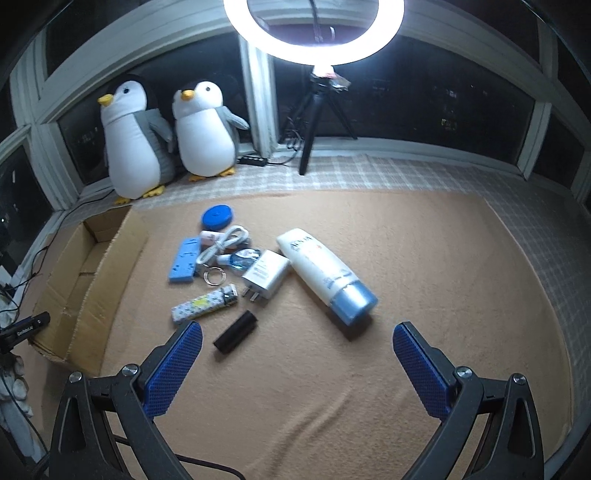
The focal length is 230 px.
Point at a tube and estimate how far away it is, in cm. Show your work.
Location: (325, 275)
Opposite edges: (309, 288), (340, 259)
Size in the image = √((340 - 309)² + (288 - 259)²) = 42 px
Real size ≈ 4.6 cm
Distance = focal length × real size / size in the image = 230 × 4.6 / 42 = 25.2 cm
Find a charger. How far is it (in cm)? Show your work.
Location: (264, 275)
Opposite edges: (252, 293), (279, 254)
Size in the image = √((279 - 252)² + (293 - 254)²) = 47 px
Real size ≈ 5.3 cm
Distance = focal length × real size / size in the image = 230 × 5.3 / 47 = 25.9 cm
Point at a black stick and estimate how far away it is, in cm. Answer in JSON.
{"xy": [235, 331], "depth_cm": 21.2}
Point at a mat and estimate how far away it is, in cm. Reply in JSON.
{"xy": [425, 259], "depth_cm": 27.2}
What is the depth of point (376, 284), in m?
0.25
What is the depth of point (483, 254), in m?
0.27
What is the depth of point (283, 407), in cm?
17.5
